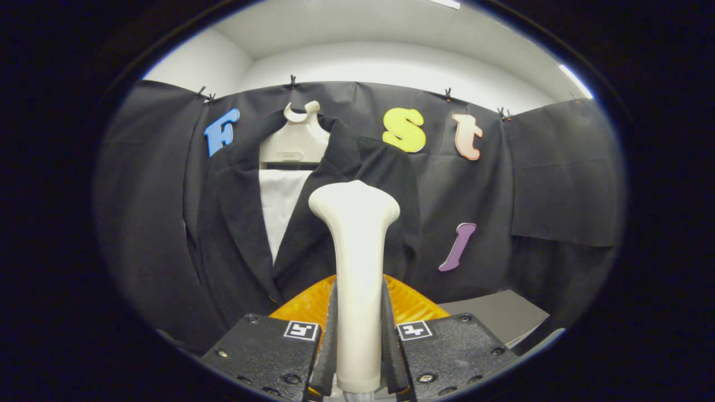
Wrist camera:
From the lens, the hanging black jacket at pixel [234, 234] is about 209 mm away.
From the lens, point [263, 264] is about 213 mm away.
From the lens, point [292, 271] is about 225 mm away.
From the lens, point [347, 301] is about 101 mm away.
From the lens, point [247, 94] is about 622 mm away.
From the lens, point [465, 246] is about 753 mm away.
